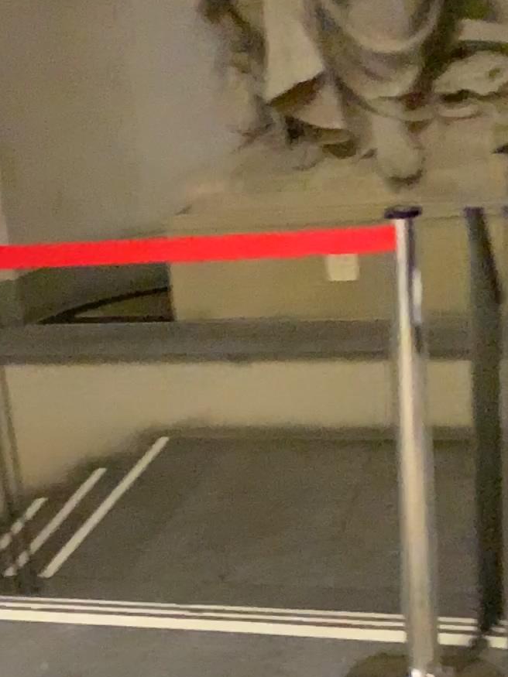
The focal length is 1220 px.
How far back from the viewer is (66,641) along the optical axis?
2846 millimetres

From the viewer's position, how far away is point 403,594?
2.48 m

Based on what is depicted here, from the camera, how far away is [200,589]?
4.08 metres

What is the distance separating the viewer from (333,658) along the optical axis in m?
2.74

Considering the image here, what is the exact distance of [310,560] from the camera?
428 cm

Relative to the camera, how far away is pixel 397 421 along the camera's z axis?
240cm
